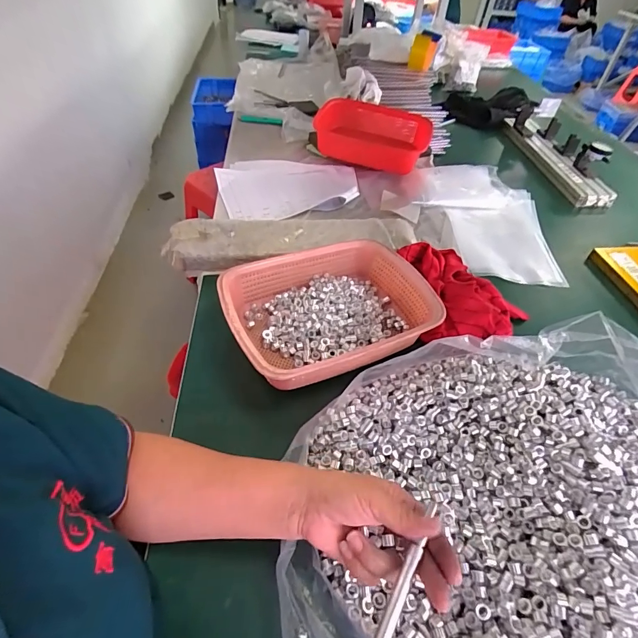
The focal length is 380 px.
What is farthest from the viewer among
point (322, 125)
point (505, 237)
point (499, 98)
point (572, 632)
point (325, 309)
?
point (499, 98)

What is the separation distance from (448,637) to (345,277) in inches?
18.79

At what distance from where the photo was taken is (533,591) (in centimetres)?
34.3

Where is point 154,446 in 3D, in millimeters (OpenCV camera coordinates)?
(-164, 128, 384)

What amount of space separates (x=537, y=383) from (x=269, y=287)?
398 millimetres

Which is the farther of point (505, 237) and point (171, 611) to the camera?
point (505, 237)

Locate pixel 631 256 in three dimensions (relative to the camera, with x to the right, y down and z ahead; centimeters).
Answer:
(62.6, -12.6, 76.9)

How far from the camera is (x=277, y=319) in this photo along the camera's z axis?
1.911 feet

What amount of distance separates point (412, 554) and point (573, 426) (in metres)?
0.250

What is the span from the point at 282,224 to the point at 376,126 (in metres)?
0.524

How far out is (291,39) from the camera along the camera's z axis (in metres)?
1.777

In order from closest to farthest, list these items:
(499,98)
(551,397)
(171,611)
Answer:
(171,611) → (551,397) → (499,98)

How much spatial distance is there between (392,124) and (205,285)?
0.729 m

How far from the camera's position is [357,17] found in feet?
7.235

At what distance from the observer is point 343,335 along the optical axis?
558 mm

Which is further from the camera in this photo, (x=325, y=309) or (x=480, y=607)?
(x=325, y=309)

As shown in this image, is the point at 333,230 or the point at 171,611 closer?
the point at 171,611

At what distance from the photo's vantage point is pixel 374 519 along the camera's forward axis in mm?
322

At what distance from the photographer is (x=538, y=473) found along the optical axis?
40.9cm

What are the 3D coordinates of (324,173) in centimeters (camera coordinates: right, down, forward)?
(1.3, -35.3, 93.1)

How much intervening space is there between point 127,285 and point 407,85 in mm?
1333

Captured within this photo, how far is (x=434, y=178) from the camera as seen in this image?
94.8cm

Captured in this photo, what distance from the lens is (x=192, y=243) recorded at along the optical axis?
65.4cm
